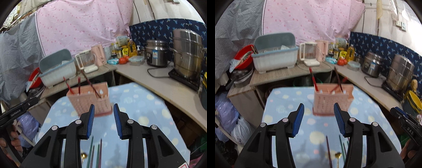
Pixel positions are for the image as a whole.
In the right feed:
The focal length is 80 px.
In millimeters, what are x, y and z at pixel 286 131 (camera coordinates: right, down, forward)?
(-31, 46, 63)

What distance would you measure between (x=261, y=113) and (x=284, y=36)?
2.628 feet

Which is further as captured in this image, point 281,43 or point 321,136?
point 281,43

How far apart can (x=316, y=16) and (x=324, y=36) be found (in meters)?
0.317

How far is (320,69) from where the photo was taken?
2.307 feet

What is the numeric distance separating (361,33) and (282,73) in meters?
1.226

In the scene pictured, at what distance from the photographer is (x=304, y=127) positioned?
305mm

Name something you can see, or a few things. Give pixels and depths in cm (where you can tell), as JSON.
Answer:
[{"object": "rice cooker", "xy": [371, 64], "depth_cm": 70.8}, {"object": "pink utensil holder", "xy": [331, 100], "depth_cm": 31.9}, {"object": "dish rack", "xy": [274, 56], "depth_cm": 51.3}, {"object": "blue dotted tablecloth", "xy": [287, 106], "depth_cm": 39.6}, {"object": "steel pot", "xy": [400, 76]}, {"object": "clear kettle", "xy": [310, 54]}]

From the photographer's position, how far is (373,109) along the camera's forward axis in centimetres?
41.5

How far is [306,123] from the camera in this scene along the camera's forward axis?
325 millimetres

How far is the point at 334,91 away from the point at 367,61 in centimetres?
66.3

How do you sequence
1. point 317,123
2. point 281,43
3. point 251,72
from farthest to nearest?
point 281,43 → point 251,72 → point 317,123

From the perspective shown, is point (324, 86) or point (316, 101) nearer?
point (316, 101)

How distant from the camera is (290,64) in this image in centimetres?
64.2

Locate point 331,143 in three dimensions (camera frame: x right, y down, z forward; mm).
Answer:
(50, 240, 251)

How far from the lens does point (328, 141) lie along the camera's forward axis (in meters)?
0.261

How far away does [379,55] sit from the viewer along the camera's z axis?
0.647m

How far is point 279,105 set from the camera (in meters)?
0.391
